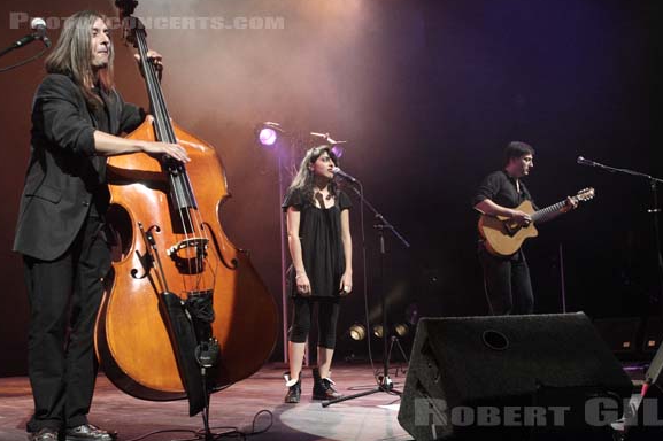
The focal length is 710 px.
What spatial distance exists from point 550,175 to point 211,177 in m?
5.24

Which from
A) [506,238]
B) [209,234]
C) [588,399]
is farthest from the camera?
[506,238]

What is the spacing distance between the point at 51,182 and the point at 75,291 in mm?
443

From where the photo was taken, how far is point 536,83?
7.25 metres

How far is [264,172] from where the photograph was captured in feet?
23.0

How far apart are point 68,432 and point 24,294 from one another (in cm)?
372

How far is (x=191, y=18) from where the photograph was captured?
6762mm

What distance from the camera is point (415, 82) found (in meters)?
7.53

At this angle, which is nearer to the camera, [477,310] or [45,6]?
[45,6]

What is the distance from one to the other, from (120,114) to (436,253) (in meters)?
5.34

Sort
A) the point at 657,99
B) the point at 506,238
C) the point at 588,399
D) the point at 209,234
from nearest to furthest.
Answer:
1. the point at 588,399
2. the point at 209,234
3. the point at 506,238
4. the point at 657,99

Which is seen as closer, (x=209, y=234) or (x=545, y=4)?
(x=209, y=234)

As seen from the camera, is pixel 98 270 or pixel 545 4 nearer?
pixel 98 270

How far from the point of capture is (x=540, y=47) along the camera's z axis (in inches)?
283

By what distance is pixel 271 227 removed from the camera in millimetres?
7344

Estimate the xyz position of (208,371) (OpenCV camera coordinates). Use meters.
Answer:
(-0.42, 0.52, 2.43)

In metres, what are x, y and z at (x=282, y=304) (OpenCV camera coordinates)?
(-0.51, 0.86, 7.28)

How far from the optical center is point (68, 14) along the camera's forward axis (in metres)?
6.16

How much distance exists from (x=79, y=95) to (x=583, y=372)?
81.5 inches

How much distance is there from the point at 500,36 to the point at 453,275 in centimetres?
256

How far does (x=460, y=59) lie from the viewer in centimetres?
745

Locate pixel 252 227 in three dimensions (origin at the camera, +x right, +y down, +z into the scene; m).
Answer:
(-0.81, 0.08, 7.28)

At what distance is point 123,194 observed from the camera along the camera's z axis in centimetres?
264
